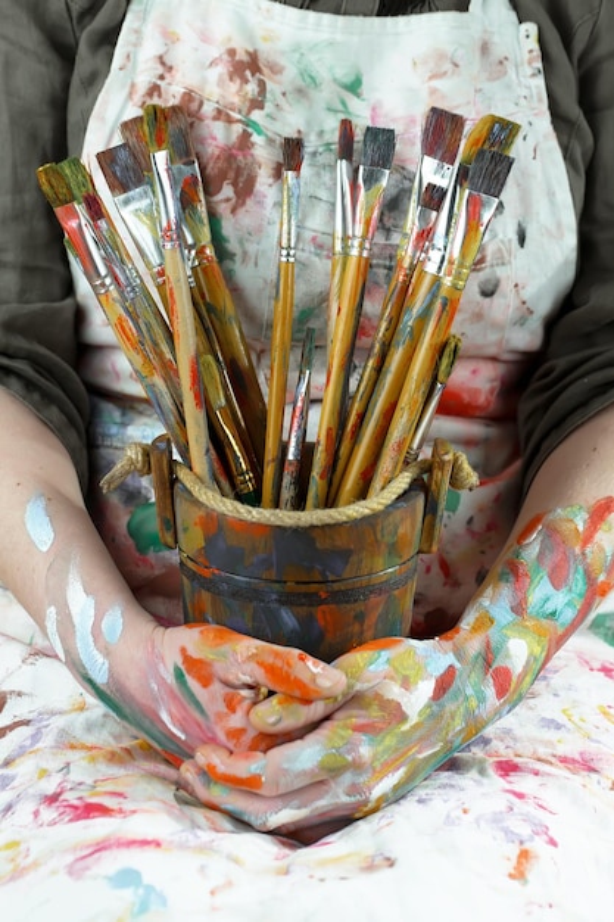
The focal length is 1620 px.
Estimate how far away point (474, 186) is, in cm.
108.4
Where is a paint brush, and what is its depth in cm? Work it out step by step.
Pixel: (405, 262)
Opposite edges: (332, 498), (452, 112)
Apparent size = √((452 − 332)² + (498 − 112)²) = 404 px
Actual size ≈ 27.9 cm
Depth = focal length × actual size ÷ apparent size = 1620 × 27.9 ÷ 404 = 111.9 cm
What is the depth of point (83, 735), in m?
1.146
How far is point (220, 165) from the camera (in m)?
1.271
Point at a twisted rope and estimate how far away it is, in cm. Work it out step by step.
Pixel: (286, 516)
Opposite edges: (100, 483), (471, 489)
Apparent size = √((471 − 100)² + (489 − 483)²) = 371 px
Actual size ≈ 24.7 cm
Depth = focal length × actual size ÷ apparent size = 1620 × 24.7 ÷ 371 = 107.9 cm
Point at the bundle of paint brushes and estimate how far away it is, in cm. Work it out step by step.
Pixel: (211, 330)
Opposite edges: (92, 286), (454, 317)
Apparent size = √((454 − 92)² + (317 − 286)²) = 363 px
Actual size ≈ 25.0 cm
Depth = focal length × actual size ÷ apparent size = 1620 × 25.0 ÷ 363 = 111.6 cm
